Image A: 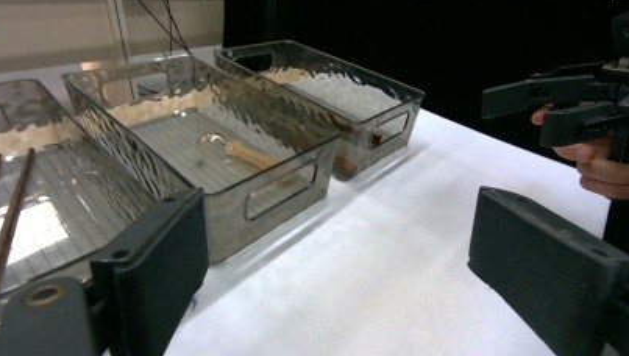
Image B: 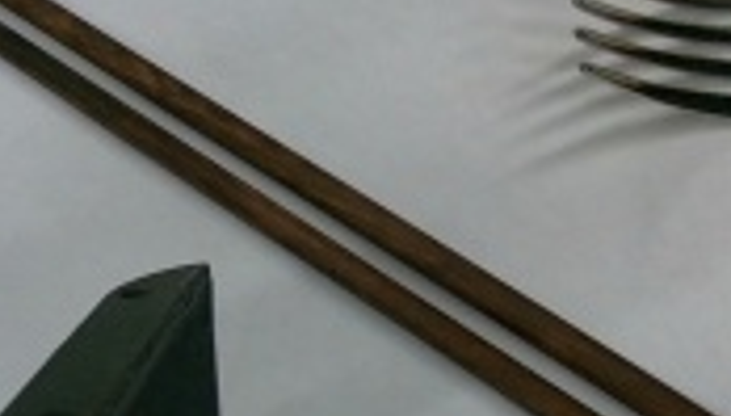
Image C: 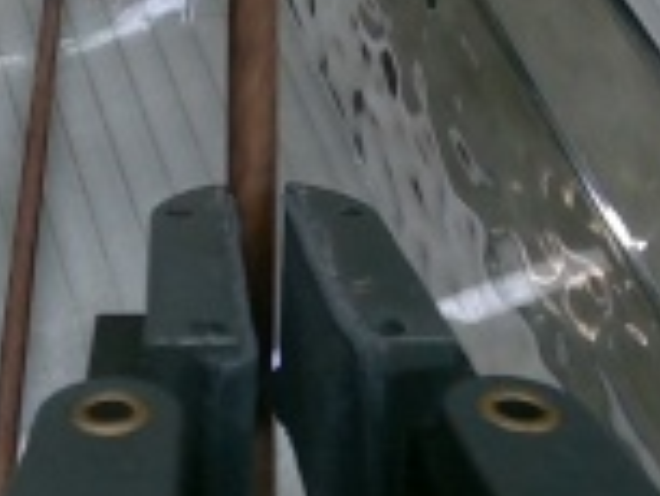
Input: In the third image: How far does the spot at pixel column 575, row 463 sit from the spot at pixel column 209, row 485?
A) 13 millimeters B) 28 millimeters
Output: B
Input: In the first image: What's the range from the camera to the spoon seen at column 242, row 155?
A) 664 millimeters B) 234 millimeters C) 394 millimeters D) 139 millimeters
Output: C
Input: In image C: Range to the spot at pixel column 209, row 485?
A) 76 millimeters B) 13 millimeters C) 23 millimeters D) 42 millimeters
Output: A
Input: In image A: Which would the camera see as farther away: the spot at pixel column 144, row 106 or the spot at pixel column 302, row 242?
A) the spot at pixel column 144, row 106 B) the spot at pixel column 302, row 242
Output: A
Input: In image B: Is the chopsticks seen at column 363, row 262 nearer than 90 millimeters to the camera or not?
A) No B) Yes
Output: A
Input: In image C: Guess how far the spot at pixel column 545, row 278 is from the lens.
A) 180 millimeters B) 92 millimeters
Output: A
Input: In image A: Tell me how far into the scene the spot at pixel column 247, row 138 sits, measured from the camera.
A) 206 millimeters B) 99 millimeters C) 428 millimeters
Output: C
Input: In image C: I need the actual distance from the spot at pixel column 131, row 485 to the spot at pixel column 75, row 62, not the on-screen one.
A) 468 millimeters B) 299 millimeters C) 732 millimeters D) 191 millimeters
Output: D
